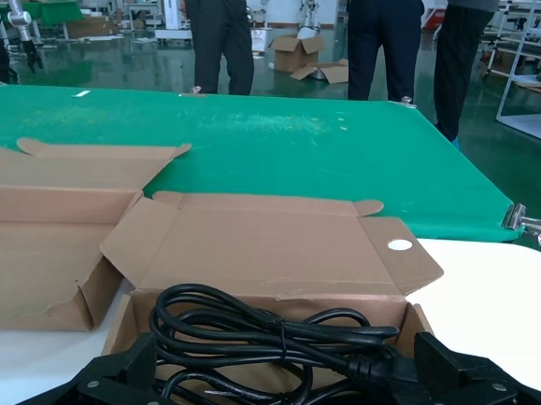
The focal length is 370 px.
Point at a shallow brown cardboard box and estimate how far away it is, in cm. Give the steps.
Pixel: (295, 257)
Edges: (122, 272), (440, 274)
Size in pixels = √((440 − 122)² + (274 − 272)²) = 318 px
Actual size ≈ 29.0 cm
Depth = focal length × actual size ÷ size in pixels = 370 × 29.0 ÷ 318 = 33.7 cm
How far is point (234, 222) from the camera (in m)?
0.437
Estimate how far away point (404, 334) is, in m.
0.318
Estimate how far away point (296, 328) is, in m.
0.261
